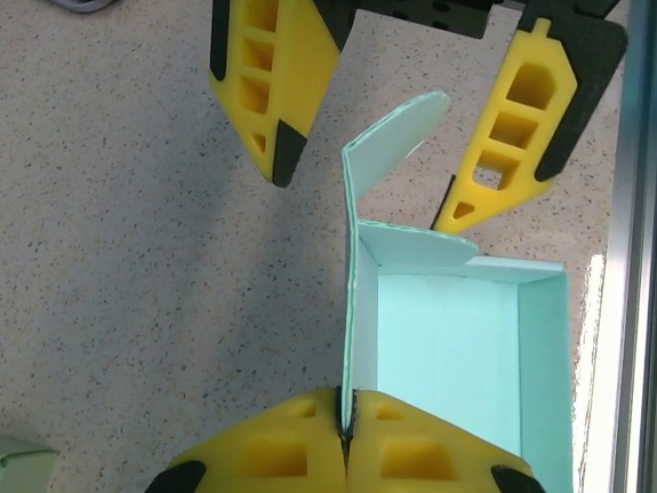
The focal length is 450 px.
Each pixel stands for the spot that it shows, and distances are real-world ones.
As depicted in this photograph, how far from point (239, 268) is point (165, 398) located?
4.27 inches

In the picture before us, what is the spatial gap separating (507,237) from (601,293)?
2.82 inches

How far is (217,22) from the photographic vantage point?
132mm

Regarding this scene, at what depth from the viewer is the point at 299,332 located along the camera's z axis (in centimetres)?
32.2

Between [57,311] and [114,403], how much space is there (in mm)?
92

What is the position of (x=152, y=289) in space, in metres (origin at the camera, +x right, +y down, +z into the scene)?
(-0.138, 0.034, 0.351)

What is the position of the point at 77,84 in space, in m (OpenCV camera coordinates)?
(-0.238, -0.154, 0.427)

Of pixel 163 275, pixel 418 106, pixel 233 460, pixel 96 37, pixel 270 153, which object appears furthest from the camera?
pixel 96 37

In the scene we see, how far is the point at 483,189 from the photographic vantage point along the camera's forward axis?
0.126m

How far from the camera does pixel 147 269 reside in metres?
0.357

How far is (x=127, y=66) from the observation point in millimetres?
423

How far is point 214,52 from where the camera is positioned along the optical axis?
5.33 inches

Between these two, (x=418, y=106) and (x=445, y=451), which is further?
(x=418, y=106)

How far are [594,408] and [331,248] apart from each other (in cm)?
20.5

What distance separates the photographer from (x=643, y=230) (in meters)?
0.302

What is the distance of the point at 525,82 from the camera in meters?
0.119

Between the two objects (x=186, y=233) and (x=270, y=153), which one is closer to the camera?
(x=270, y=153)

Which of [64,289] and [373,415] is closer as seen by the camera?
[373,415]

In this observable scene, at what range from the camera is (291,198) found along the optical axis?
0.354m

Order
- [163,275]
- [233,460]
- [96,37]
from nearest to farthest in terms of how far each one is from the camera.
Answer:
[233,460], [163,275], [96,37]

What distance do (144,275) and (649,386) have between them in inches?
14.47

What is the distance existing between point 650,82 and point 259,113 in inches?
13.49

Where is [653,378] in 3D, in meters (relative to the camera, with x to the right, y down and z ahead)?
(0.210, 0.085, 0.277)
